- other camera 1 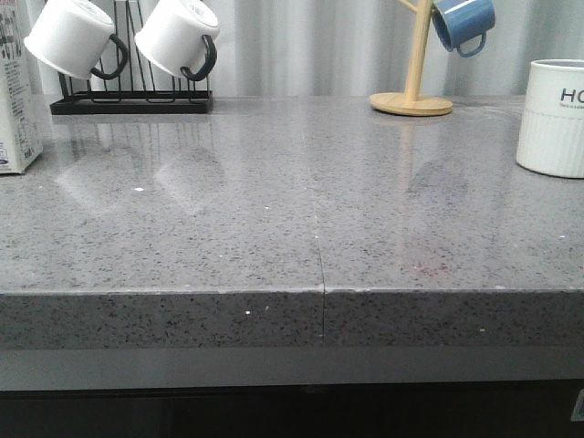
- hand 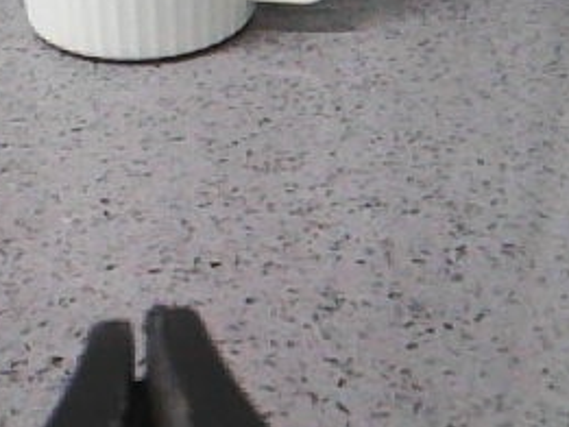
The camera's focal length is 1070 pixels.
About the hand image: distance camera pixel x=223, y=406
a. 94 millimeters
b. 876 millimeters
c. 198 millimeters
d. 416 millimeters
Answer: a.
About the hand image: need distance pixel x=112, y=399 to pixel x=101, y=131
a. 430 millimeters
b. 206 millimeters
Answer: b.
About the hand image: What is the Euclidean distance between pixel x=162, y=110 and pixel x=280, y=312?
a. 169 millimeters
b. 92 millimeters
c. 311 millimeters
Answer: b.
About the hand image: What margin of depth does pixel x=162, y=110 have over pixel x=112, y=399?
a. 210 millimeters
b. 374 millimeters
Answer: a.
